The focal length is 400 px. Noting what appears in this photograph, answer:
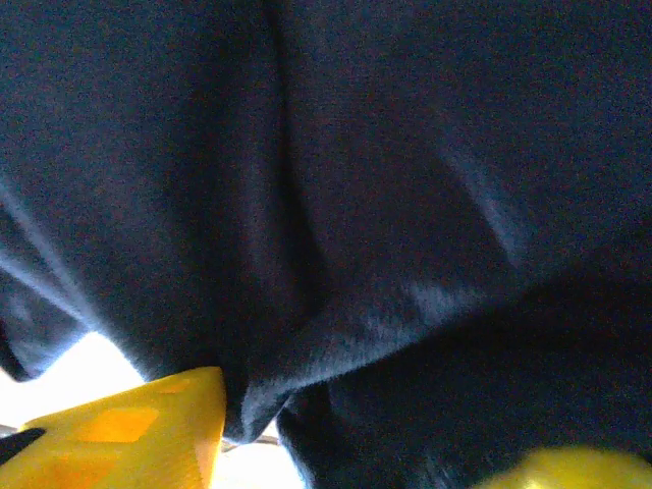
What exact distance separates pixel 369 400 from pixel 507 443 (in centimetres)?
2.5

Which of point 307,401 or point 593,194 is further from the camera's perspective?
point 307,401

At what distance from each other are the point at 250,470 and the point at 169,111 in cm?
19.0

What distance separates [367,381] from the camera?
0.257ft

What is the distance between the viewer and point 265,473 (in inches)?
7.92

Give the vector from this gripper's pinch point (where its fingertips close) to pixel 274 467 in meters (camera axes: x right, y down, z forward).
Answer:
(-0.026, 0.076, 0.102)

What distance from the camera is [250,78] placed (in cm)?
7.9

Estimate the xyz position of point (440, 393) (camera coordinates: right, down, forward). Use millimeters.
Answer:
(20, 25, 68)

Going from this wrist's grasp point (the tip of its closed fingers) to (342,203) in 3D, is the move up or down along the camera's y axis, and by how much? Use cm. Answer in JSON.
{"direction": "up", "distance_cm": 4.2}

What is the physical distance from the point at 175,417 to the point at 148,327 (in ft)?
0.09

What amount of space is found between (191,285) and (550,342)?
70 millimetres

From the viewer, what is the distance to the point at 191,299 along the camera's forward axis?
88mm

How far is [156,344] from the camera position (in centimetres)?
9.1

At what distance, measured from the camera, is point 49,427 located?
65 millimetres

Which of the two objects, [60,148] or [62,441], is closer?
[62,441]

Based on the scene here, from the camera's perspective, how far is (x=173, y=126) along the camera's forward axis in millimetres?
80

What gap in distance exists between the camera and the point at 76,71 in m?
0.08

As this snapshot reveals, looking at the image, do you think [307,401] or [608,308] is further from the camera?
[307,401]

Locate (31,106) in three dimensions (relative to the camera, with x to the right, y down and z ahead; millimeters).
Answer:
(-60, -28, 81)

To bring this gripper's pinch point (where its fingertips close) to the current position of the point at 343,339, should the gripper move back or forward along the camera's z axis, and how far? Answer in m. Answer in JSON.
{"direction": "back", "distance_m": 0.021}

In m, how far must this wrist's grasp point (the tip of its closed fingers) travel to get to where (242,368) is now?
0.02

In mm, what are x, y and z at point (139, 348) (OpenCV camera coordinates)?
(-42, 24, 91)

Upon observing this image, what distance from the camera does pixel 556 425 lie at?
0.192 ft

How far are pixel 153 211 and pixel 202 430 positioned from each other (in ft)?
0.15

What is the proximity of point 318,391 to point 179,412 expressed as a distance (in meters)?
0.03
